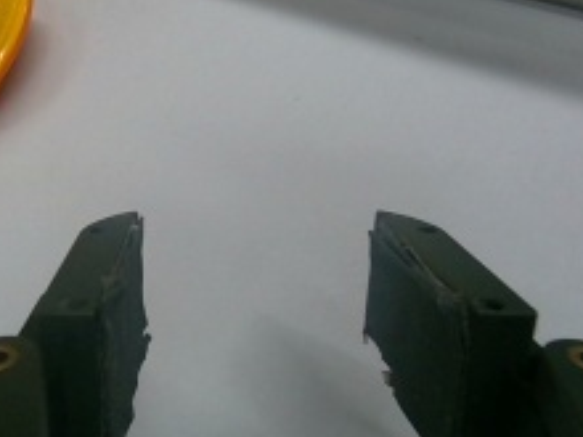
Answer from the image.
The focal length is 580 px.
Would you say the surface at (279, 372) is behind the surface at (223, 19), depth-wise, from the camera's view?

no

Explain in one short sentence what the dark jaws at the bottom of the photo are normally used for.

They are used for gripping and picking up objects.

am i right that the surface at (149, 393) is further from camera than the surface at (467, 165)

no

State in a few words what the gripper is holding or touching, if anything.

Nothing, it's empty

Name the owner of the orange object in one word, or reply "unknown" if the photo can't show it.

Unknown

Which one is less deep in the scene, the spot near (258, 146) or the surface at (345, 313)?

the surface at (345, 313)

